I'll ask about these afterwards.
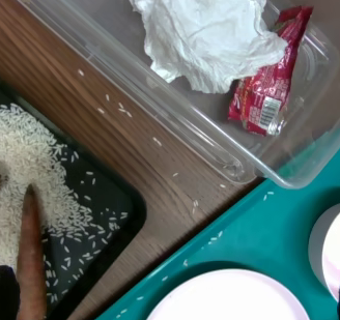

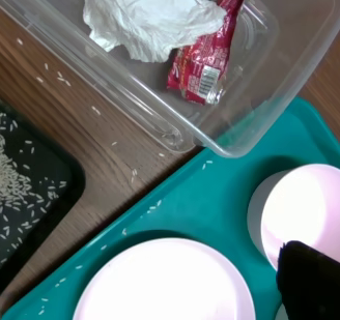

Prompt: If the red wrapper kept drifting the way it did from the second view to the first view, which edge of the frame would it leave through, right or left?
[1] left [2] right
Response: [2]

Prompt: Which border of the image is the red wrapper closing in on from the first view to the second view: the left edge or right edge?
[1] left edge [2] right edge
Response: [1]

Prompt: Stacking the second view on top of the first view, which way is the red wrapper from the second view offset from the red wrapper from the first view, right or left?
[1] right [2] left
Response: [2]

